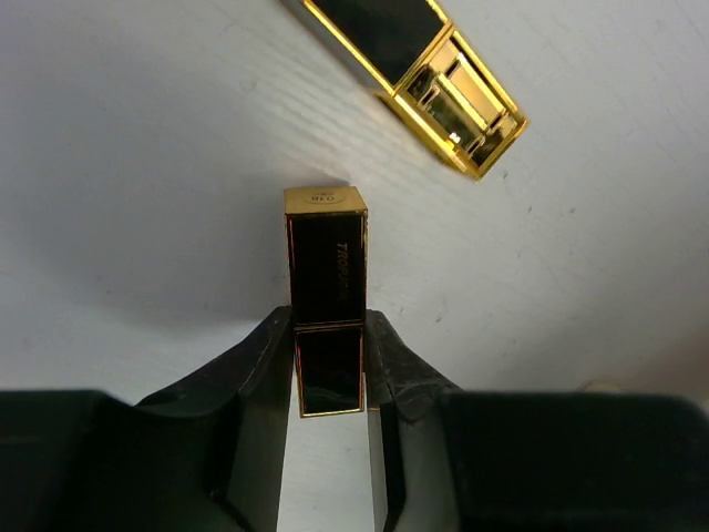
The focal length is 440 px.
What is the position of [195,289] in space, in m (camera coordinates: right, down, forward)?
(-0.048, 0.006, 0.138)

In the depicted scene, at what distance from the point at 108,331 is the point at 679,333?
25.6 cm

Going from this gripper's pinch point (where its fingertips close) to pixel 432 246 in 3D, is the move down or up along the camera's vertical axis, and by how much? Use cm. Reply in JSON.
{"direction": "up", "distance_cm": 2.5}

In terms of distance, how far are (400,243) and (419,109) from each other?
0.162ft

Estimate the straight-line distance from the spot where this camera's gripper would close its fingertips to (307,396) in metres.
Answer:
0.03

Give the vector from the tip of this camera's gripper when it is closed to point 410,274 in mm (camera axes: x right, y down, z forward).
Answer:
(29, -15, 8)

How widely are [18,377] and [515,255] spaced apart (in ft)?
0.57

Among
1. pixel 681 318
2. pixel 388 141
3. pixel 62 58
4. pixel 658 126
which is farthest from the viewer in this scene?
pixel 681 318

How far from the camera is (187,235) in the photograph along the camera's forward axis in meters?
0.13

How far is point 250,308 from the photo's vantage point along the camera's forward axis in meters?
0.15

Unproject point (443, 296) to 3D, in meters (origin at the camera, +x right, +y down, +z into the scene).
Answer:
(0.037, 0.010, 0.166)

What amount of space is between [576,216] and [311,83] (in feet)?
0.37

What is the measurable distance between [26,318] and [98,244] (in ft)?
0.11

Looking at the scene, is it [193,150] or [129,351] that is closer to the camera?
[193,150]

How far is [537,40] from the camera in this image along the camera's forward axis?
0.13m

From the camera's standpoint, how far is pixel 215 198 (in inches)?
5.02

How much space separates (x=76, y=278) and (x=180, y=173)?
0.04 m

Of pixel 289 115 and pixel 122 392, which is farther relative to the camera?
pixel 122 392

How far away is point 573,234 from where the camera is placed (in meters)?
0.17

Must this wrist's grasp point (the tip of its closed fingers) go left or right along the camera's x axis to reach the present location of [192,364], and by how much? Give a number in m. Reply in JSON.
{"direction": "left", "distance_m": 0.048}

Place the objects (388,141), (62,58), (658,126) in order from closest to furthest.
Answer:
(62,58), (388,141), (658,126)

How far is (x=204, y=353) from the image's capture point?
0.489 ft

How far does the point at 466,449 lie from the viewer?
3.2 cm

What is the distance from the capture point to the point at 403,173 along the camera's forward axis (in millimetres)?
140

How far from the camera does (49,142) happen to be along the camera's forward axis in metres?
0.11

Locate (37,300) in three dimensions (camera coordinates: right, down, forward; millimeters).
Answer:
(-91, 9, 126)

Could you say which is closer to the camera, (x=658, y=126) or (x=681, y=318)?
(x=658, y=126)
